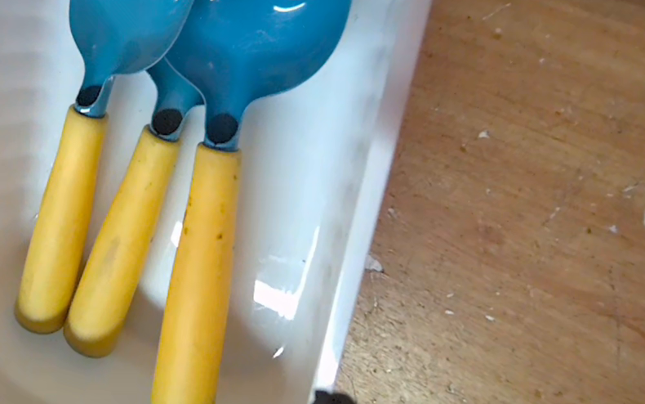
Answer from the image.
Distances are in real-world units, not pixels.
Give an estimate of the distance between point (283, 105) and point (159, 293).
3.9 inches.
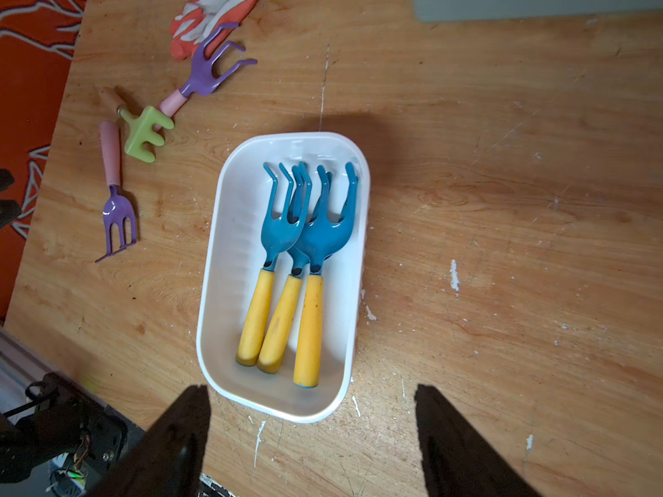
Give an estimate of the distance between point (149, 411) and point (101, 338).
5.5 inches.
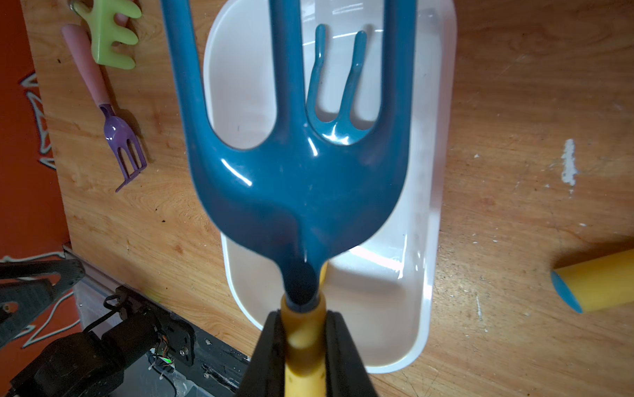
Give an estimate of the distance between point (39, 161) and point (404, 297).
27.8 inches.
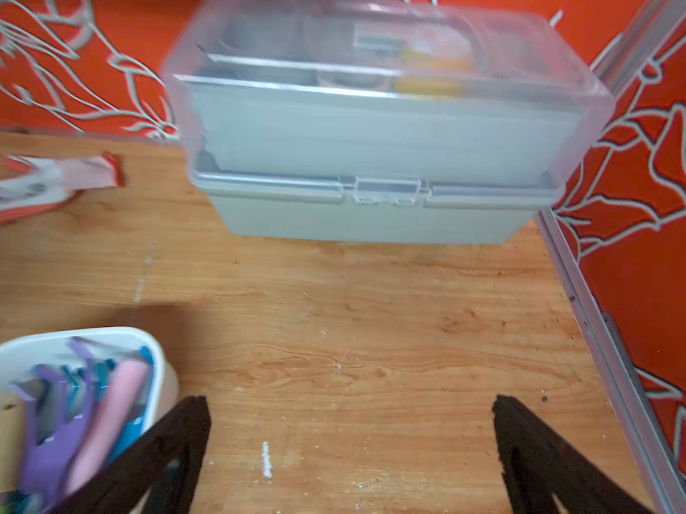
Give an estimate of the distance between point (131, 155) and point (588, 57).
28.5 inches.
